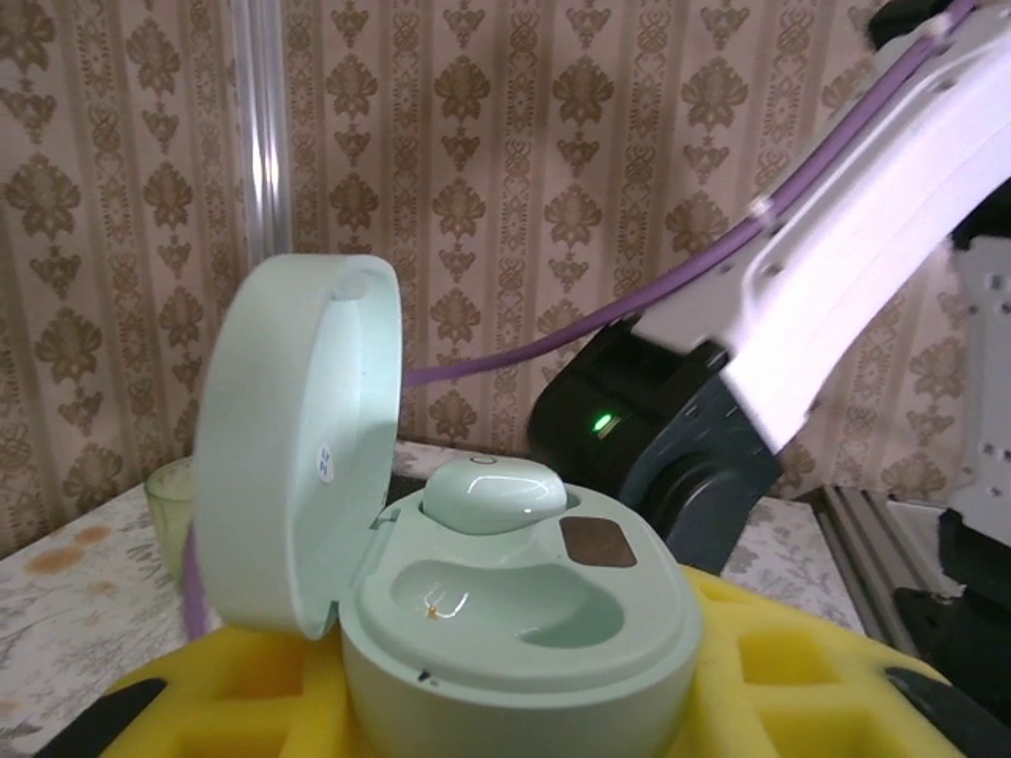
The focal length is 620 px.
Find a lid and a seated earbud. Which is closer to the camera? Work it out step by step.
Lid: pixel (278, 356), depth ≈ 5.0 cm
Seated earbud: pixel (479, 493), depth ≈ 8.3 cm
Compare the depths: 5.0 < 8.3
Answer: lid
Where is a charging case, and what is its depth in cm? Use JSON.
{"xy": [545, 632], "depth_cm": 6.3}
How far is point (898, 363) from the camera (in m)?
0.678
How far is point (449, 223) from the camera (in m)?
0.762
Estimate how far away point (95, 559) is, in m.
0.524
